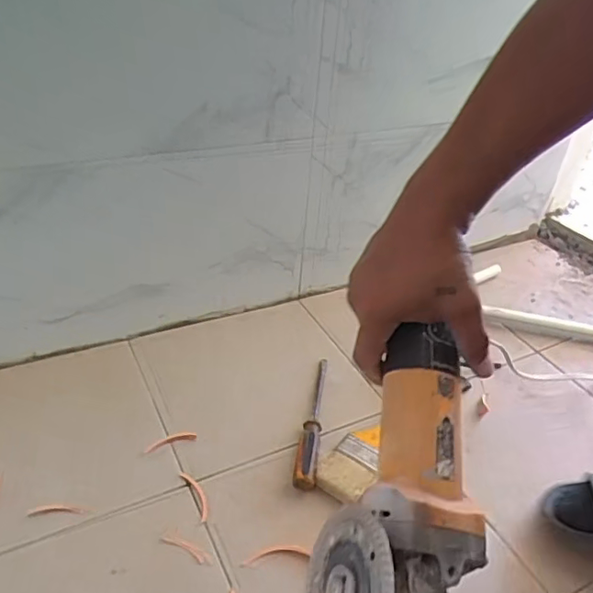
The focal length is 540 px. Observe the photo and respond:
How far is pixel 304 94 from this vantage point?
761 millimetres

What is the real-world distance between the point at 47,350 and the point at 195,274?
23.7cm

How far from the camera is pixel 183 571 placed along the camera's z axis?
56.4 cm

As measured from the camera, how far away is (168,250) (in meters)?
0.793

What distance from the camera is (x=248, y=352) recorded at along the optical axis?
33.78 inches

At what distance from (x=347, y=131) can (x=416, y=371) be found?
50.5 centimetres

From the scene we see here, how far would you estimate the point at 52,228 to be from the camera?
2.282ft

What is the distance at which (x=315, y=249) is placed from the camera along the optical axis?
0.918 meters

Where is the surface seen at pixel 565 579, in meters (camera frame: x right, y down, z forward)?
(0.288, 0.303, 0.582)

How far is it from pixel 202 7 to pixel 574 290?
82.1 cm

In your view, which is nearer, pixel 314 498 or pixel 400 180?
pixel 314 498

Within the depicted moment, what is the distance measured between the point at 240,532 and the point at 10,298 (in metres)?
0.428

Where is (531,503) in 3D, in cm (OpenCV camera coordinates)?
(28.5, 25.1, 65.8)

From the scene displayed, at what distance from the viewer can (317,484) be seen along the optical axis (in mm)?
641

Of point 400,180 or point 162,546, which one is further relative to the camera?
point 400,180

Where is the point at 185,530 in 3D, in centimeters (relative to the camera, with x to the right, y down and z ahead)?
(-12.1, 25.5, 59.5)

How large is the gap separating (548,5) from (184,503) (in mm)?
584

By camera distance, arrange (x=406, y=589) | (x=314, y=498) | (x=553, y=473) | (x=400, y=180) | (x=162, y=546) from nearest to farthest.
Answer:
(x=406, y=589) < (x=162, y=546) < (x=314, y=498) < (x=553, y=473) < (x=400, y=180)

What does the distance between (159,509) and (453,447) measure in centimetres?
38.5

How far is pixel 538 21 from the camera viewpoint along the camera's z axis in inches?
14.53

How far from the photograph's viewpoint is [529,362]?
0.869 meters

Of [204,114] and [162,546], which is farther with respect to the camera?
[204,114]

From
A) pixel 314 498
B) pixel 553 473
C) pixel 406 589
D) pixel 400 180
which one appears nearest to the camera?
pixel 406 589
